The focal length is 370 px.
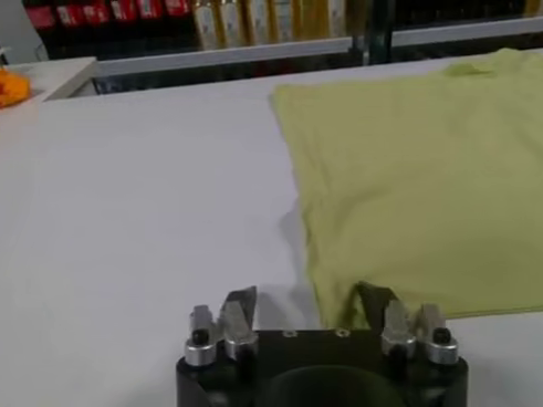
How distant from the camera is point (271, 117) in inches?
18.34

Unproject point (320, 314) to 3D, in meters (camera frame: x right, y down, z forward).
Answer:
(0.030, 0.068, 0.221)

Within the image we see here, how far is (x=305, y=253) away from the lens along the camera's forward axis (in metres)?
0.27

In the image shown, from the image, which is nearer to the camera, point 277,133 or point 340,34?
point 277,133

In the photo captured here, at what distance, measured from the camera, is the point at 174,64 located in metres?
1.04

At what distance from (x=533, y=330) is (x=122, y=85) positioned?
50.76 inches

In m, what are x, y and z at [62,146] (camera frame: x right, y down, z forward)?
(-0.255, -0.069, 0.454)

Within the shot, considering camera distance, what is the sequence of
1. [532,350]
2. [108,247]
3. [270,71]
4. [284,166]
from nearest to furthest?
[532,350] < [108,247] < [284,166] < [270,71]

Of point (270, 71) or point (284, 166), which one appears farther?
point (270, 71)

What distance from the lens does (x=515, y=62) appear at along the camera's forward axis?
0.55 meters

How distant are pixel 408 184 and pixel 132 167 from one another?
0.926 feet

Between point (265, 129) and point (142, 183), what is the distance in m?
0.16

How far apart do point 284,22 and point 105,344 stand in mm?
996

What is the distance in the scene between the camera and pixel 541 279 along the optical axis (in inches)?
8.88

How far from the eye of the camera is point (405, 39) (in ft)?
3.38

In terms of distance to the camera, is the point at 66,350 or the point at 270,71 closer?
the point at 66,350

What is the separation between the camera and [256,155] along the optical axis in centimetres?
39.6

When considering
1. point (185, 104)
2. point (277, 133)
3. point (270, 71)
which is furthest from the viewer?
point (270, 71)

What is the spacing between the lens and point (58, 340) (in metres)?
0.23

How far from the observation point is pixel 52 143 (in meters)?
0.47

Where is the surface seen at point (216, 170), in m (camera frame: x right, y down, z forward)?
(-0.057, -0.033, 0.378)

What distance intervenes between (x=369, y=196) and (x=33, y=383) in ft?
0.85

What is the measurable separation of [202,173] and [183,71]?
993 millimetres
